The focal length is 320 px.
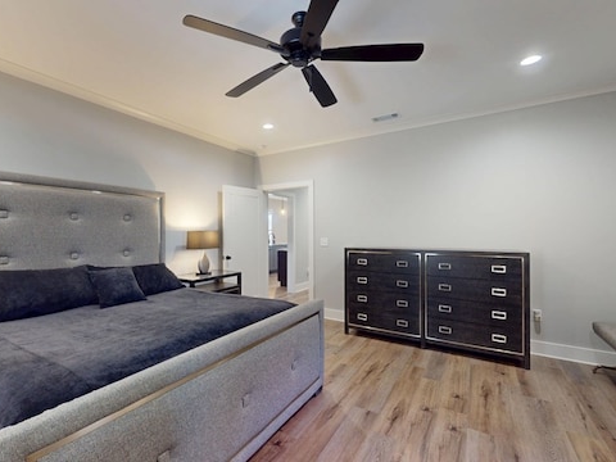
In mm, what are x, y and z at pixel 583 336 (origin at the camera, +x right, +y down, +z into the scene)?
(2589, 1015, 3460)

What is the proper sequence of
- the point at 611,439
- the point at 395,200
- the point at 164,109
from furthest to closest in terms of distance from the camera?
the point at 395,200, the point at 164,109, the point at 611,439

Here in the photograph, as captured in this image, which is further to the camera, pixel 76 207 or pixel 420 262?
pixel 420 262

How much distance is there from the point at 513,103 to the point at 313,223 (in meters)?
2.62

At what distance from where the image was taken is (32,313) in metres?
1.90

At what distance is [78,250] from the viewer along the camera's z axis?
8.70 feet

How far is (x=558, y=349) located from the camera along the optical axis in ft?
11.6

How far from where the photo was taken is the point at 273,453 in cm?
182

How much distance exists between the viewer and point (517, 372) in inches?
124

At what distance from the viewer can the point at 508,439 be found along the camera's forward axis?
6.95 feet

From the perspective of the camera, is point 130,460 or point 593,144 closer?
point 130,460

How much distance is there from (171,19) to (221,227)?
284cm

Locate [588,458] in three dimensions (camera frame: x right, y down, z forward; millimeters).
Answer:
(1515, 1254, 1991)

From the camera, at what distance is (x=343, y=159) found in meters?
4.59

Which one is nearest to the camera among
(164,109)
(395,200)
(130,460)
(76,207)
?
(130,460)

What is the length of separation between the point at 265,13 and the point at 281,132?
227cm

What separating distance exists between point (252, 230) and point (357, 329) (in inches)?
82.2

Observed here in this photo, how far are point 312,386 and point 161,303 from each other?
1307 mm

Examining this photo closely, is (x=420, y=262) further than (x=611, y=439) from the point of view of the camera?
Yes

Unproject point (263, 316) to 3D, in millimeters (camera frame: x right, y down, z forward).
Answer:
(-309, 567, 2118)

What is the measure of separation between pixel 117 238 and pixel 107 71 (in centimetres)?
150

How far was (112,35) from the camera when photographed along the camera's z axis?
6.71 feet

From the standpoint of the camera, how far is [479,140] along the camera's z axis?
384 cm
